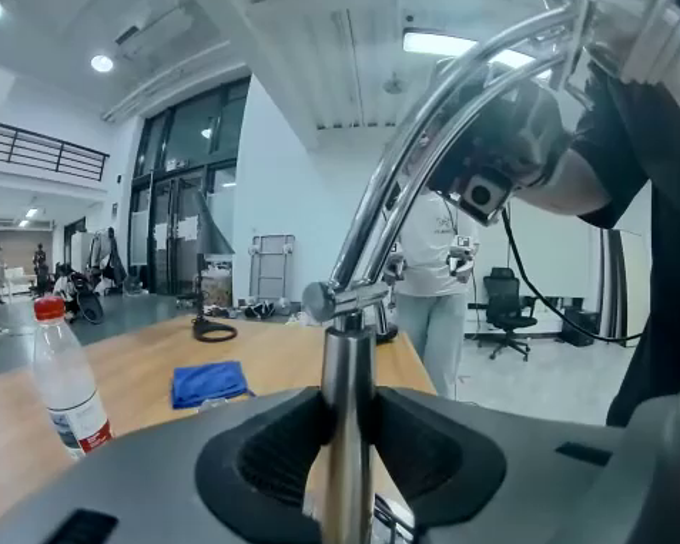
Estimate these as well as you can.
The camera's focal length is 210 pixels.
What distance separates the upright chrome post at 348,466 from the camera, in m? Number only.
0.089

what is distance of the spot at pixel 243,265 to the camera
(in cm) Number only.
298.4

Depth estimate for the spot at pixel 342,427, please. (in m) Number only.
0.091

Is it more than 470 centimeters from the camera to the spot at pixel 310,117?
No.

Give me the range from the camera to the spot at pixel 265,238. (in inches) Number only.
115.3

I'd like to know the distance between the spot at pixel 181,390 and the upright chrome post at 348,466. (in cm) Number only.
40.4

